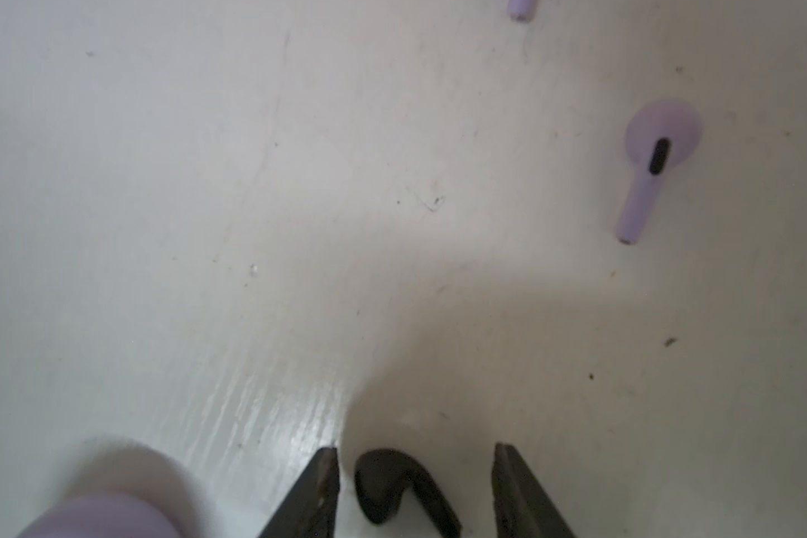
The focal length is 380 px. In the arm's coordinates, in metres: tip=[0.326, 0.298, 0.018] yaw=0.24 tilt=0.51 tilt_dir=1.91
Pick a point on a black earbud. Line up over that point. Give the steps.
Black earbud: pixel (382, 481)
Where the gripper would land: (412, 454)
Offset right in the image ≈ -0.007 m
Offset up in the image ≈ -0.005 m
Image right, in the arm's axes = (cos(yaw), sin(yaw)) = (cos(0.24), sin(0.24)) = (0.971, 0.238)
Image up, in the arm's axes = (-sin(yaw), cos(yaw)) = (-0.238, 0.971)
Move = offset right × image right + offset up × image up = -0.007 × (0.971, 0.238) + (-0.005) × (-0.238, 0.971) = (-0.006, -0.007) m
Goal = tip + move = (0.326, 0.298) + (-0.006, -0.007) = (0.320, 0.291) m
Length of the move = √((-0.006)² + (-0.007)²) = 0.009 m
Lined up before the move (within 0.02 m)? 0.009 < 0.02, so yes
